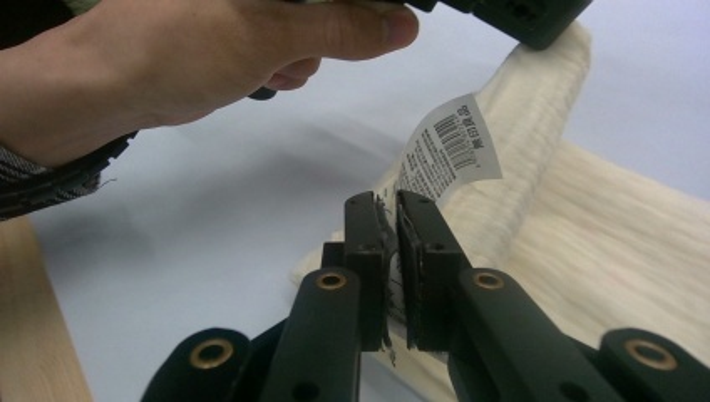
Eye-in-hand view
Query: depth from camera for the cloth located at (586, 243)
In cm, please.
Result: 17.0
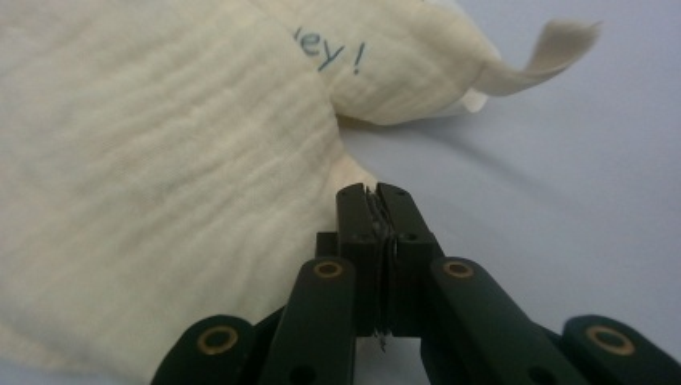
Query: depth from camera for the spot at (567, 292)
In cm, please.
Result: 12.6
